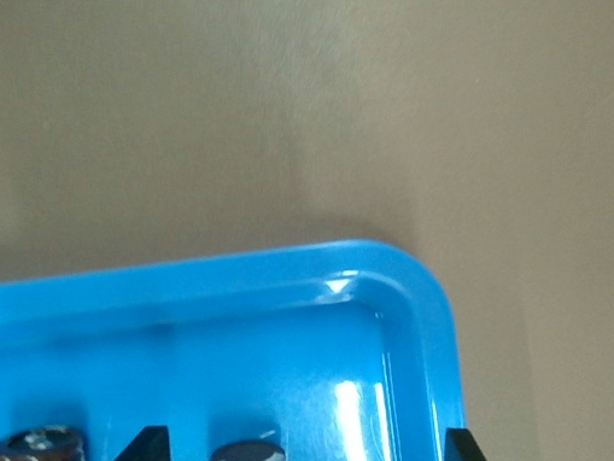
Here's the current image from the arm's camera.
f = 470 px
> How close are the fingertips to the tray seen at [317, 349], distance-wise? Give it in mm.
The fingertips are 48 mm from the tray.
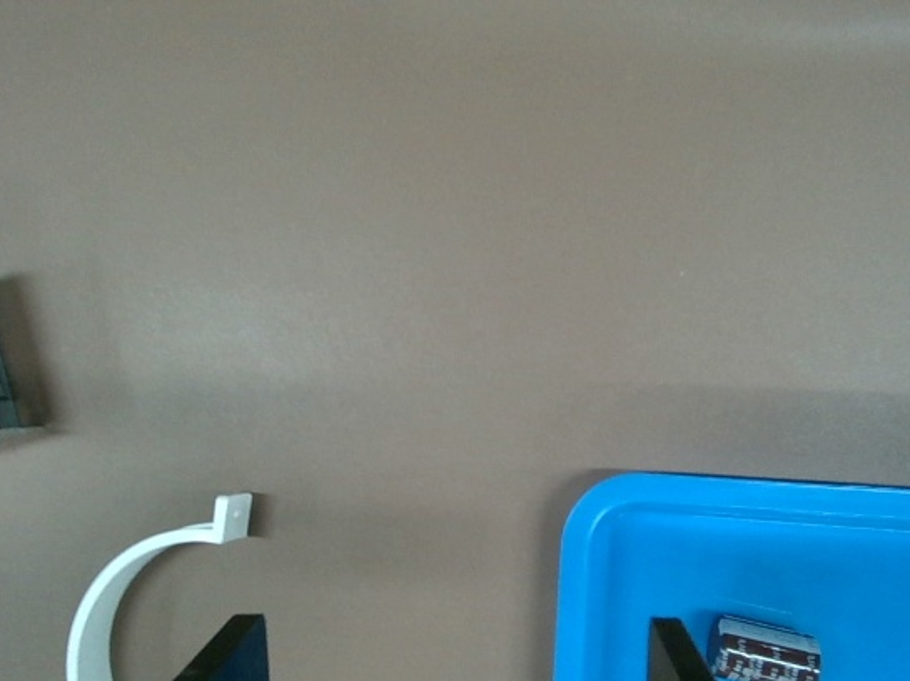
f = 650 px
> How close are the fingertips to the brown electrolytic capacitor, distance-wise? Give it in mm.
The fingertips are 205 mm from the brown electrolytic capacitor.
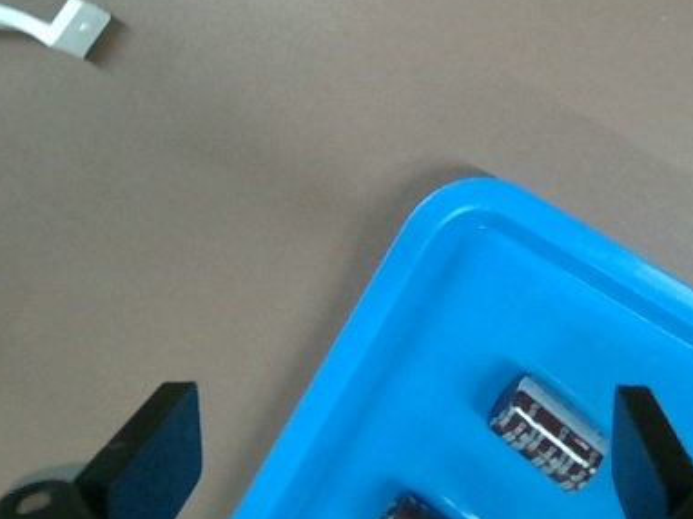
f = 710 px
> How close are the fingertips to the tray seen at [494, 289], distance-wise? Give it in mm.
The fingertips are 166 mm from the tray.
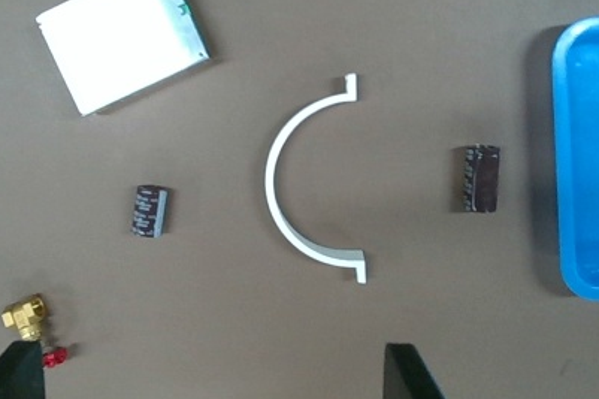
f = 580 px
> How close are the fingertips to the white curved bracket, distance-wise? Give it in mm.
The fingertips are 408 mm from the white curved bracket.
